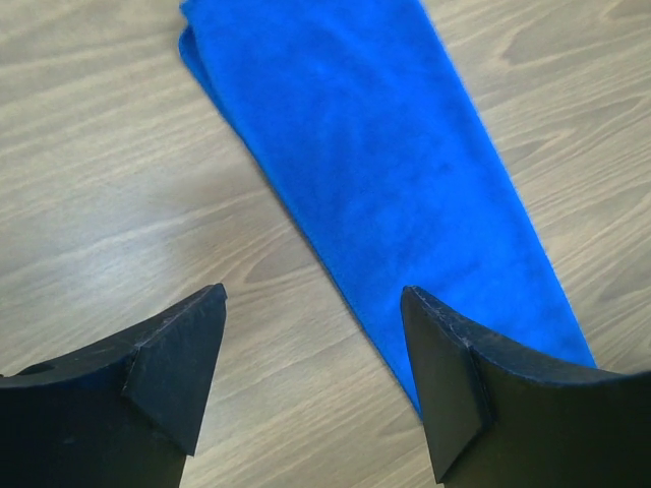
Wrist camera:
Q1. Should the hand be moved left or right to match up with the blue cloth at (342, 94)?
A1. right

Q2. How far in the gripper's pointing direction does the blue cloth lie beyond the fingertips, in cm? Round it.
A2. 16

